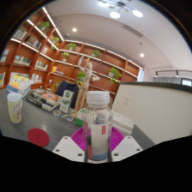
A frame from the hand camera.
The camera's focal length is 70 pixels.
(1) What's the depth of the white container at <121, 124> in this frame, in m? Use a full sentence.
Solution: The z-distance from the camera to the white container at <121, 124> is 0.369 m.
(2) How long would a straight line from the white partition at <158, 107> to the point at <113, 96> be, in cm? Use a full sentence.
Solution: Measured point to point, the white partition at <158, 107> and the point at <113, 96> are 223.1 cm apart.
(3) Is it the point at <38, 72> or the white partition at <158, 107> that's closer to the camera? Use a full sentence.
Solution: Between the point at <38, 72> and the white partition at <158, 107>, the one that comes first in depth is the white partition at <158, 107>.
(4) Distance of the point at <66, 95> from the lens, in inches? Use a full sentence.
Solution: Seen from the camera, the point at <66, 95> lies at a depth of 16.2 in.
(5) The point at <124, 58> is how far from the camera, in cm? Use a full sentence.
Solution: The camera is separated from the point at <124, 58> by 232.1 cm.
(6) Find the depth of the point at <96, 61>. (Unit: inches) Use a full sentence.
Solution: From the viewpoint of this photo, the point at <96, 61> is 95.7 in away.
